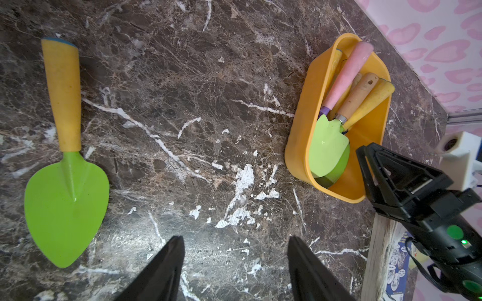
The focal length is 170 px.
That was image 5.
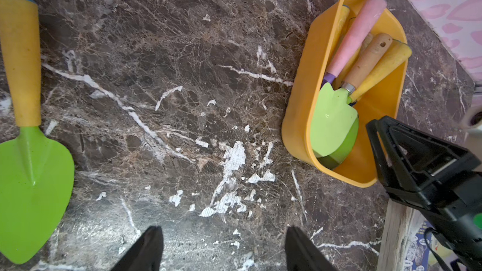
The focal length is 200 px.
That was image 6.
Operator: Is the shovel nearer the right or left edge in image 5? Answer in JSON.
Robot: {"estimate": "left"}
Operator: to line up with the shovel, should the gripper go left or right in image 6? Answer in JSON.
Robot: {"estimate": "left"}
